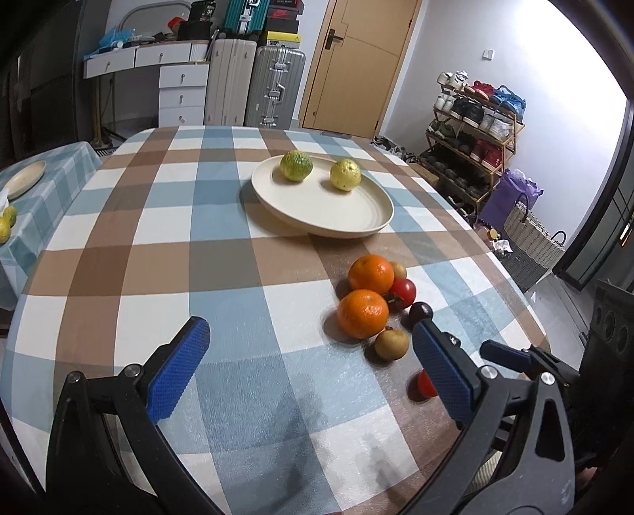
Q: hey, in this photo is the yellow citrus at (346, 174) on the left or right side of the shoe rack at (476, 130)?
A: left
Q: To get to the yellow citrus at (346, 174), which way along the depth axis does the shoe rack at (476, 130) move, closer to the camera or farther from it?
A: closer
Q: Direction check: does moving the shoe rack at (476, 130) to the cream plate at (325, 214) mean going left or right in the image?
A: left
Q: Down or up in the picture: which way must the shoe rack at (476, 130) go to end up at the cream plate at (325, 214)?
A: down
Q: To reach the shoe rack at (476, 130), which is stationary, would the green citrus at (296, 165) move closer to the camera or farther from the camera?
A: farther
